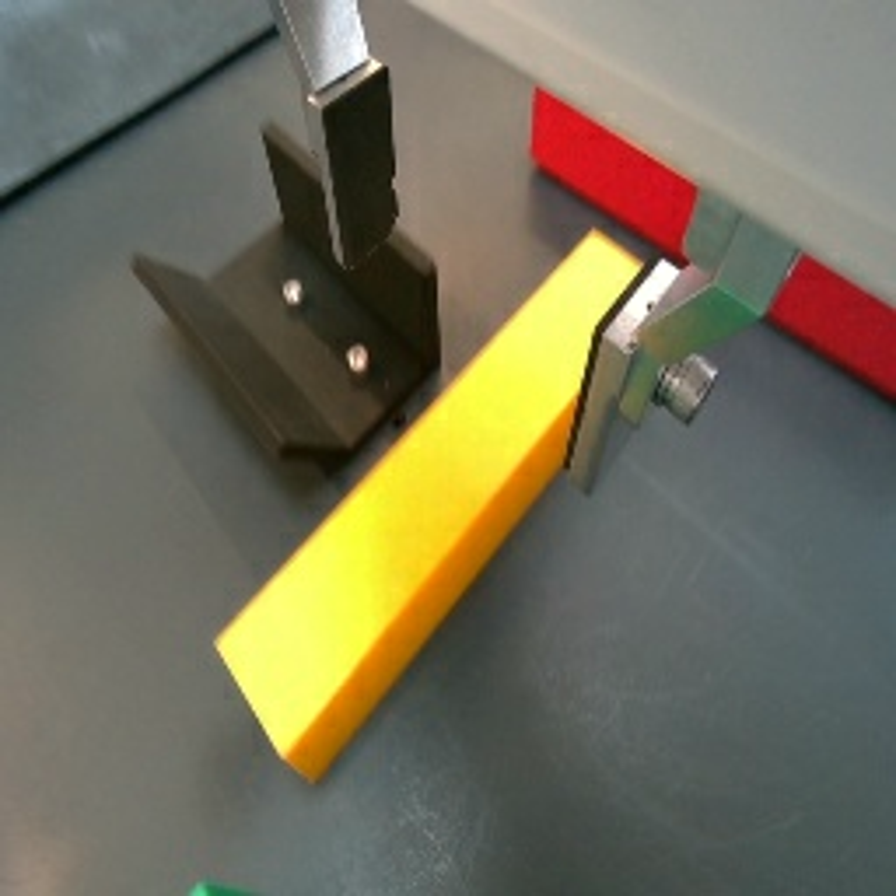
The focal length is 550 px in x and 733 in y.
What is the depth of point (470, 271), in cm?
29.3
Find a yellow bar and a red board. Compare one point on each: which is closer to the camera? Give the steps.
Yellow bar: at (330, 631), depth ≈ 17.3 cm
Red board: at (817, 306), depth ≈ 24.4 cm
Comparison: 17.3 < 24.4
Answer: yellow bar
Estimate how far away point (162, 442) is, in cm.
25.6
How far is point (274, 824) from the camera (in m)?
0.185
